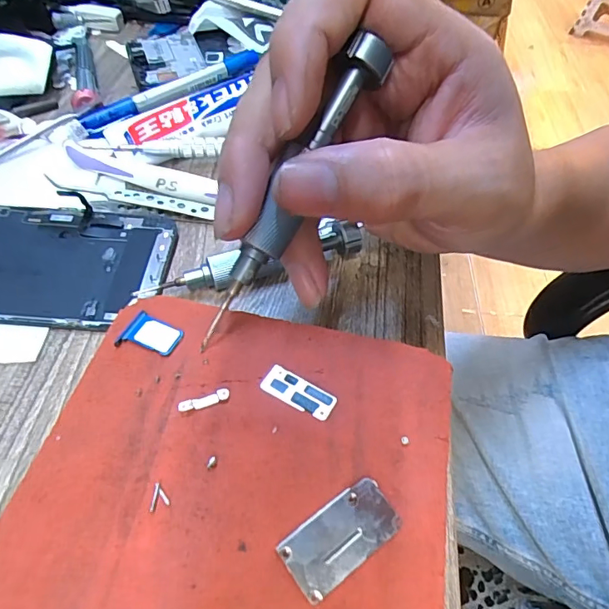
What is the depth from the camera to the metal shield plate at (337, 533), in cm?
12.2
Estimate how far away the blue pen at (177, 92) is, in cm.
30.8
